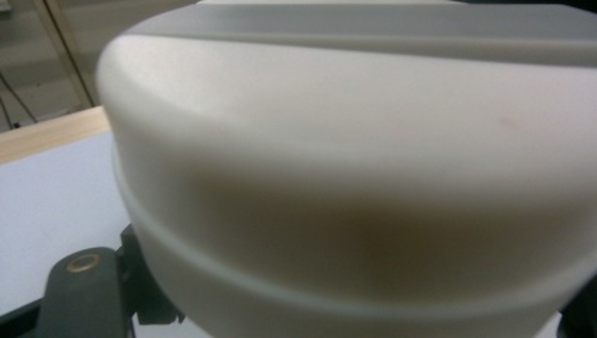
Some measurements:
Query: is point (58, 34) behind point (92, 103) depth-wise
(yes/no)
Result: no
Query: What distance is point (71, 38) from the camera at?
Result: 43.0 inches
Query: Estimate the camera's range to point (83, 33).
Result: 43.7 inches
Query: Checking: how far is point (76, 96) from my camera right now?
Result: 46.7 inches
